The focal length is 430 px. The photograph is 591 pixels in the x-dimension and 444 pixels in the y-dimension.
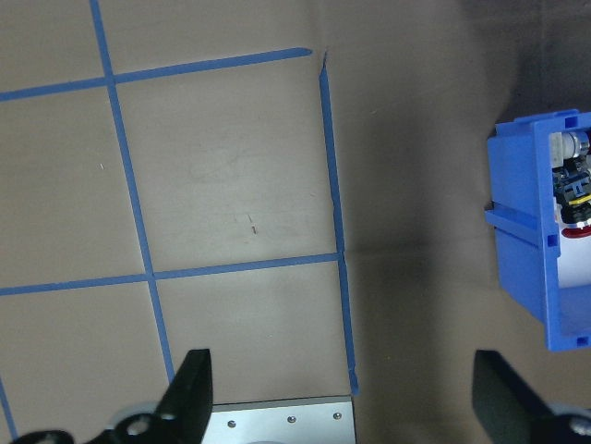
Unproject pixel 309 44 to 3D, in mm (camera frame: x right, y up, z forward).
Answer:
(11, 192, 463)

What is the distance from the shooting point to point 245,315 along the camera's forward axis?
538 mm

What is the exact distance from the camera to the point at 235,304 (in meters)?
0.536

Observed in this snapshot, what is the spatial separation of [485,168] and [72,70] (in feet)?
1.570

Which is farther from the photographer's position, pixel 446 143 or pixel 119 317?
pixel 119 317

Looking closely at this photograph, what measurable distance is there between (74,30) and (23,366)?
17.13 inches

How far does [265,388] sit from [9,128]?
44.6cm

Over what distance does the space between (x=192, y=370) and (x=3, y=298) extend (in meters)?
0.552

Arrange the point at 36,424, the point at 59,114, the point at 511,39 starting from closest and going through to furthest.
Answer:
the point at 511,39 → the point at 59,114 → the point at 36,424

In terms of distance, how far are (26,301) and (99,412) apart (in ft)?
0.586

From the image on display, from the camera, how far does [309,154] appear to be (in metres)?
0.489

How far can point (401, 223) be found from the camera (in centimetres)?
50.2

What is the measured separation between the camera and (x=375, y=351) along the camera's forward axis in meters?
0.541

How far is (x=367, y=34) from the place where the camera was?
18.01 inches

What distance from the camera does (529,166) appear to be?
0.374 m

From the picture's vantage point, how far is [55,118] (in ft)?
1.620

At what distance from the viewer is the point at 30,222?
1.719 ft

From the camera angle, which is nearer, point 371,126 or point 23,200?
point 371,126

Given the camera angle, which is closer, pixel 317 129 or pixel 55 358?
pixel 317 129

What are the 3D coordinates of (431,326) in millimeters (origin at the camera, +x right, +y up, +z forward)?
(164, -128, 529)

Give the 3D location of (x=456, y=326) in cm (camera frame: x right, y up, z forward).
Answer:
(19.4, -12.9, 52.8)

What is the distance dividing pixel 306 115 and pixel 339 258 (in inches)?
6.79

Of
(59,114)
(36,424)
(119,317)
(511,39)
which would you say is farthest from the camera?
(36,424)
